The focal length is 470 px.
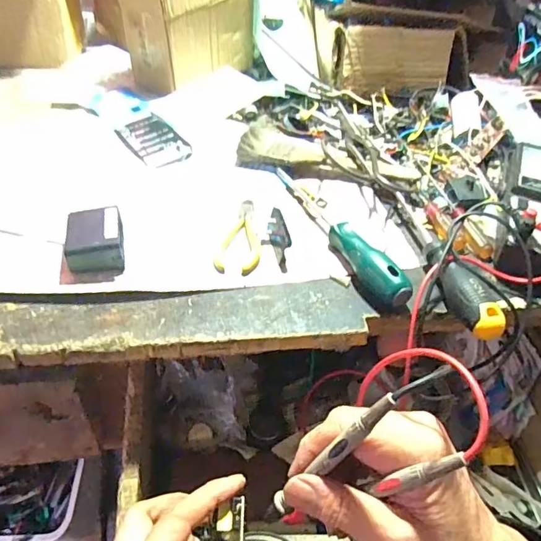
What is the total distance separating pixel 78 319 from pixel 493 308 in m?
0.297

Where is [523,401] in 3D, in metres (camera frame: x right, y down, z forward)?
(0.247, 0.128, 0.455)

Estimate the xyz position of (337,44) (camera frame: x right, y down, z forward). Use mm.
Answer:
(83, -280, 578)

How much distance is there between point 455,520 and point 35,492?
2.295 ft

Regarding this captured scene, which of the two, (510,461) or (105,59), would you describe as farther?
(105,59)

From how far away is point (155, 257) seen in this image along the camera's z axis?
386 millimetres

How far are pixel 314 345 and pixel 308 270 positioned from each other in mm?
73

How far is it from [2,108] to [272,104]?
32.9 cm

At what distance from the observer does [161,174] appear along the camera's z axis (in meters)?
0.479

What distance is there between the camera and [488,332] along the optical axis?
0.331m

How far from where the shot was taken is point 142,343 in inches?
12.76

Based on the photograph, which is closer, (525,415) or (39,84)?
(525,415)

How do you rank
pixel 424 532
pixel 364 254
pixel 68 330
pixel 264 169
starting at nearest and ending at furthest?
pixel 424 532 → pixel 68 330 → pixel 364 254 → pixel 264 169

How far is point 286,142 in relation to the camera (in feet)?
1.671

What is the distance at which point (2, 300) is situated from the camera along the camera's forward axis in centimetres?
34.4

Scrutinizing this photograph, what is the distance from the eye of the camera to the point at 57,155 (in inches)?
19.42

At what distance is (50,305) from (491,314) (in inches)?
12.60

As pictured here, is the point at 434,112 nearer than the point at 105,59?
Yes

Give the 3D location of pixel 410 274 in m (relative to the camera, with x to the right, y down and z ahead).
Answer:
(0.121, 0.003, 0.404)

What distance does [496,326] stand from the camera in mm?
332

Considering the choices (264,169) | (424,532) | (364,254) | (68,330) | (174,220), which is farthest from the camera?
(264,169)

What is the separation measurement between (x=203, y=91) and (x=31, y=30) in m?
0.242

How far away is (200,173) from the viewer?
48.5 centimetres
